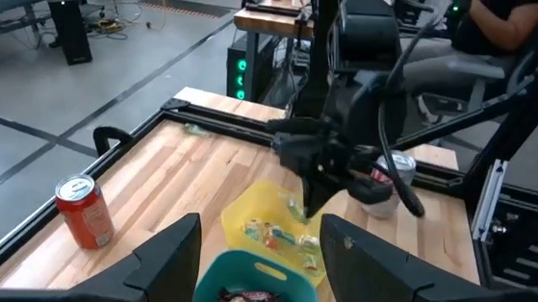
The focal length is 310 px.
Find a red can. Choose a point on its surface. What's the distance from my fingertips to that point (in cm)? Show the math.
Where the fingertips would meet: at (264, 230), depth ≈ 11.0 cm
Red can: at (81, 202), depth ≈ 45.2 cm
Ahead = object depth - fingertip depth = 45.2 - 11.0 = 34.2 cm
Right of the fingertips ≈ -23.5 cm
Down from the fingertips ≈ 2.0 cm
Distance = √(ahead² + right² + down²) = √(34.2² + (-23.5)² + 2.0²) = 41.5 cm
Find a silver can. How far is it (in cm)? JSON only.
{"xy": [386, 210], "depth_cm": 58.2}
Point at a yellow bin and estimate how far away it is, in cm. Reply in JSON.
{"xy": [265, 205], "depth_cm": 58.3}
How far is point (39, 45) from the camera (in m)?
3.463
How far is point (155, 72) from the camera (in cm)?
306.1
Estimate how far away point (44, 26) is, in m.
3.658
